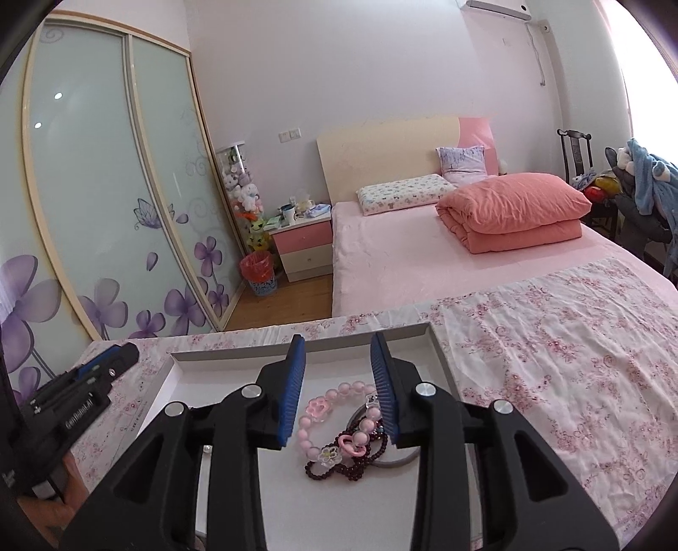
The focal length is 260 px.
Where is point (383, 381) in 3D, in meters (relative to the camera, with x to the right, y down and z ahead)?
(0.016, 0.039, 0.089)

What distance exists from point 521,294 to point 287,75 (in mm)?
2181

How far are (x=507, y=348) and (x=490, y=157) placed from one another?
2154 mm

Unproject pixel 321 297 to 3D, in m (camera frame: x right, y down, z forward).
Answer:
(-0.115, 0.151, 1.761)

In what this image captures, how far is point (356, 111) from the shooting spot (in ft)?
5.78

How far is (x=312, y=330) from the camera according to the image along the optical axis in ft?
1.09

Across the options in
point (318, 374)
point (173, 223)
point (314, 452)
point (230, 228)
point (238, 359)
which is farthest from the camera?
point (230, 228)

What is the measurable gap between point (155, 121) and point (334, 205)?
4.848 ft

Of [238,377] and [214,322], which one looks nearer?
[238,377]

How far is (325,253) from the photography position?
6.312 ft

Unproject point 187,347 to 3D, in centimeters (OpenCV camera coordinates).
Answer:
(-23.7, 11.4, 35.0)

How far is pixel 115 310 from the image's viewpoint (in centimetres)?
83.8

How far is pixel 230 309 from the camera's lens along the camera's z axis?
6.040ft

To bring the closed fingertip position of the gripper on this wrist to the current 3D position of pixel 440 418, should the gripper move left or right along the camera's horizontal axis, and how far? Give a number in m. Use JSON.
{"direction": "right", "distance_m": 0.027}

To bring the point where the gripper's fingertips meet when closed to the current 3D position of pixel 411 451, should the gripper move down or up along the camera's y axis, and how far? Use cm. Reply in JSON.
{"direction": "down", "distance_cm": 10.0}

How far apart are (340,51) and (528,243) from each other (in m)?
1.92

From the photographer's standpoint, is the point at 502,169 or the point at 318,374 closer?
the point at 318,374

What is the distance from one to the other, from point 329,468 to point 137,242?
1388mm

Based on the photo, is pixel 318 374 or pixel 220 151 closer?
pixel 318 374

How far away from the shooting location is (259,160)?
6.355ft

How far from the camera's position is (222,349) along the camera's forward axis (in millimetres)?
280

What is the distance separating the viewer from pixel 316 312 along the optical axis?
5.360ft

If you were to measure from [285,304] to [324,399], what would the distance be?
160.2 cm

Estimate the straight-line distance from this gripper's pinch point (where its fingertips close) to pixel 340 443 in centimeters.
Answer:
9.5

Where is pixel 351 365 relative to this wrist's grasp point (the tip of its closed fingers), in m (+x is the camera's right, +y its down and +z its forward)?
(0.012, 0.056, 0.129)

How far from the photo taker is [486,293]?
310 millimetres

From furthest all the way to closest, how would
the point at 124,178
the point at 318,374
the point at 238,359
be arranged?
the point at 124,178, the point at 238,359, the point at 318,374
